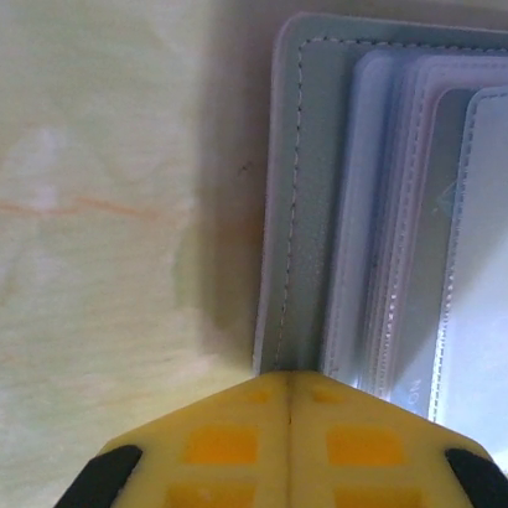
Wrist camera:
end effector approach distance the card holder at <384, 203>	0.2 inches
the card holder at <384, 203> lateral displacement from the fingertips	right by 0.6 inches
